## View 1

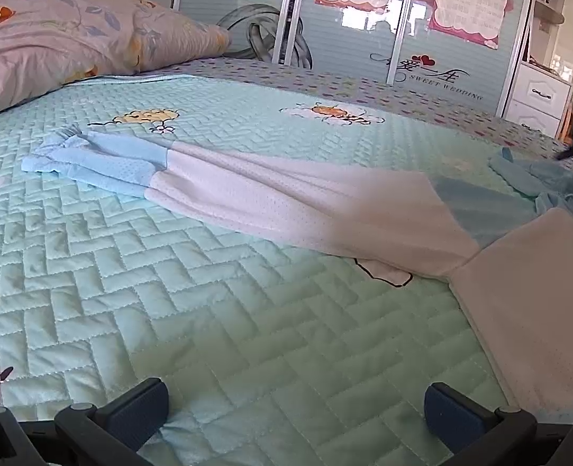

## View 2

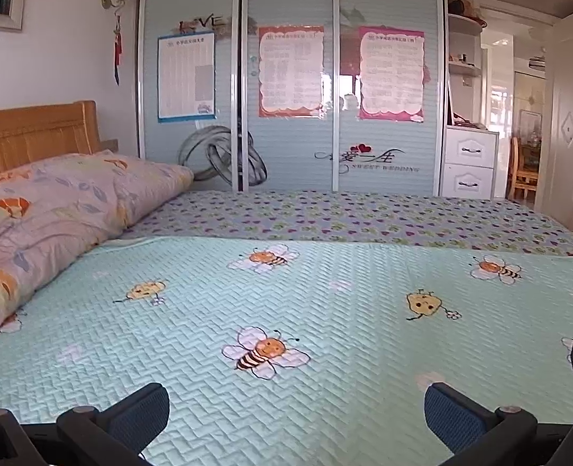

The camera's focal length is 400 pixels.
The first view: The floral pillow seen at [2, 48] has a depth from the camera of 469 mm.
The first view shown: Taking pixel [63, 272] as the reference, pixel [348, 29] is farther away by 1900 mm.
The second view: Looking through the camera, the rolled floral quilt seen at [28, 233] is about 835 mm away.
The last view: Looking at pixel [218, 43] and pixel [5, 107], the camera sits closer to pixel [5, 107].
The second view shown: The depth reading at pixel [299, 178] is 2676 mm.
